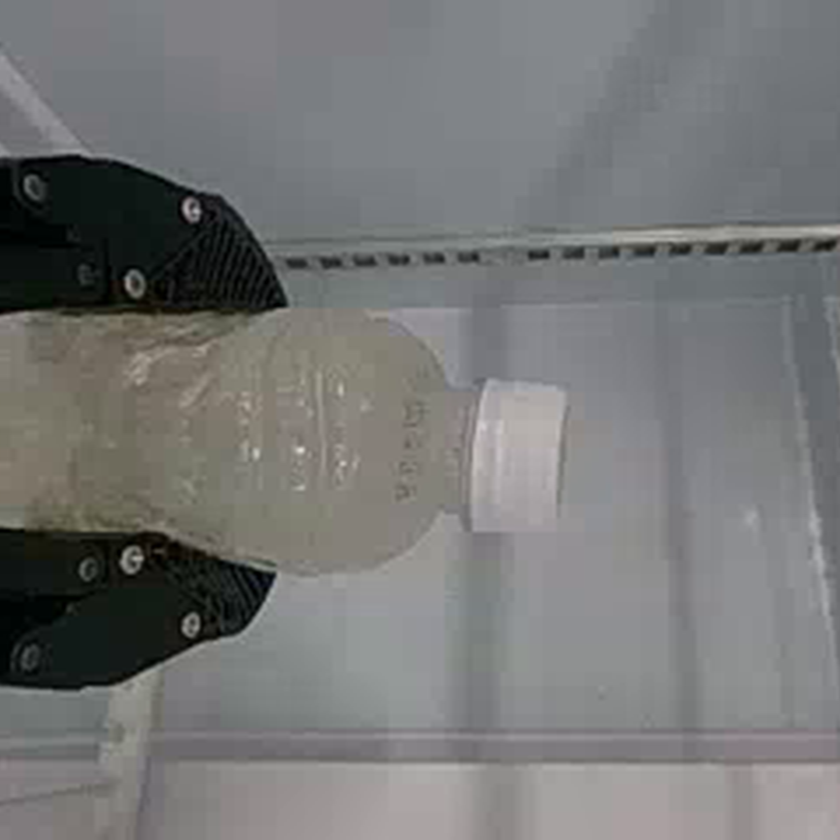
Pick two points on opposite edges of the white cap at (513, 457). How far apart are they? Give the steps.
Physical size ~ 1.7 cm
Edge pixels: (474, 455), (561, 460)
Size in pixels = sqrt((561 - 474)**2 + (460 - 455)**2) = 87 px
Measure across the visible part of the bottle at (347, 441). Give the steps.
Physical size ~ 9.3 cm
Edge pixels: (29, 441), (561, 441)
Size in pixels = 561 - 29 = 532 px
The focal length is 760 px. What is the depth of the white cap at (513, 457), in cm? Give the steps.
Depth = focal length * physical size / size in pixels = 760 * 1.7 / 87 = 14.9 cm
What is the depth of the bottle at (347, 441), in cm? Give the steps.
Depth = focal length * physical size / size in pixels = 760 * 9.3 / 532 = 13.3 cm
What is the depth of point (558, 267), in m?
0.31
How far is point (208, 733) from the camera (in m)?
0.28
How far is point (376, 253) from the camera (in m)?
0.30
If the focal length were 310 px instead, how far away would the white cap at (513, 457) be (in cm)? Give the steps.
Depth = focal length * physical size / size in pixels = 310 * 1.7 / 87 = 6.1 cm
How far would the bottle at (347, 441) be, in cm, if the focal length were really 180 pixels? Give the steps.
Depth = focal length * physical size / size in pixels = 180 * 9.3 / 532 = 3.1 cm
